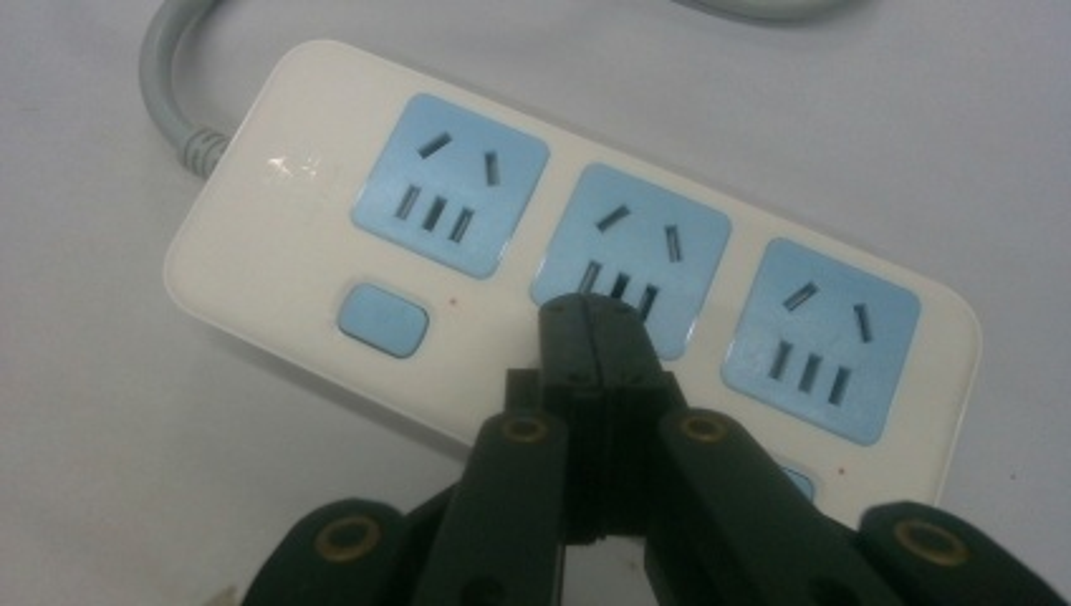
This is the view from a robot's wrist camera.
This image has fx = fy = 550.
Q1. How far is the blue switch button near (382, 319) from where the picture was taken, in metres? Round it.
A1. 0.11 metres.

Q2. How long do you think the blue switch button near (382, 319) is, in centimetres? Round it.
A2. 2 centimetres.

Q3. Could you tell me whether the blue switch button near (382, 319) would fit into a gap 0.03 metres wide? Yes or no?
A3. Yes.

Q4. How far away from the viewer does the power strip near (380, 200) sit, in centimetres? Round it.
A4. 12 centimetres.

